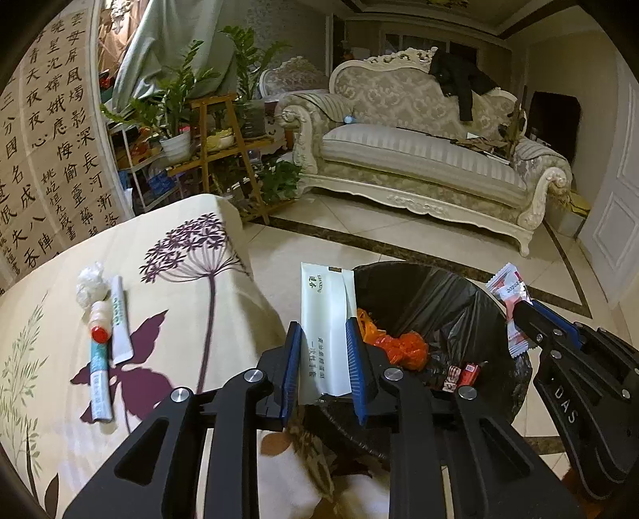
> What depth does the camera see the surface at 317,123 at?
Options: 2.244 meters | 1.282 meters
1.282 meters
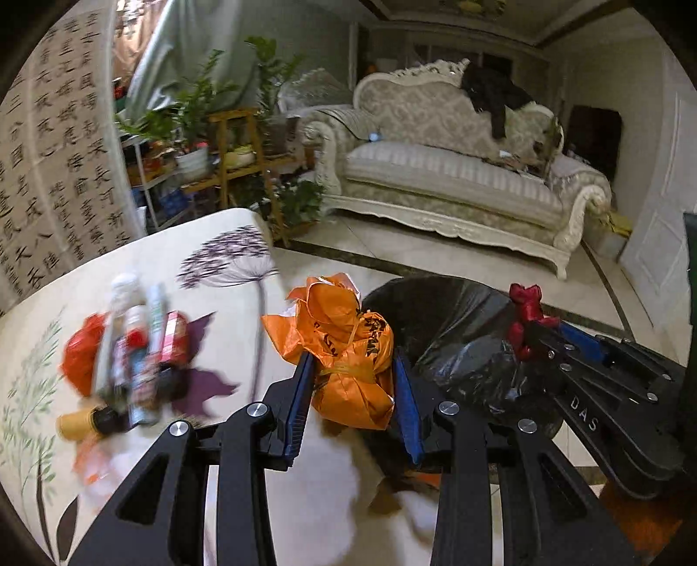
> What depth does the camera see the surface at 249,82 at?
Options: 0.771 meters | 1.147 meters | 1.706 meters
1.147 meters
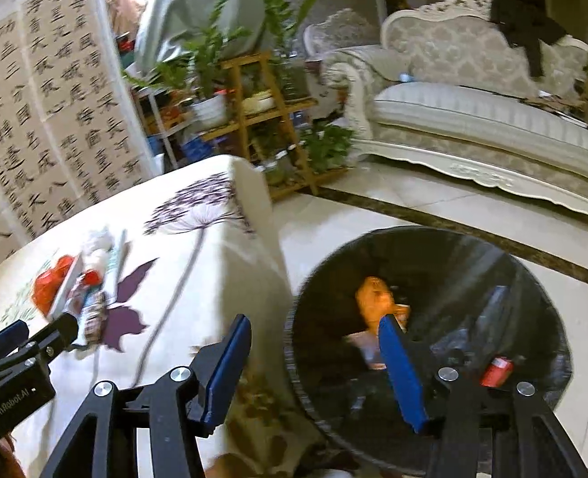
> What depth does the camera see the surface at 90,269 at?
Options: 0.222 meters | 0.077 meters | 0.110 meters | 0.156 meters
0.222 meters
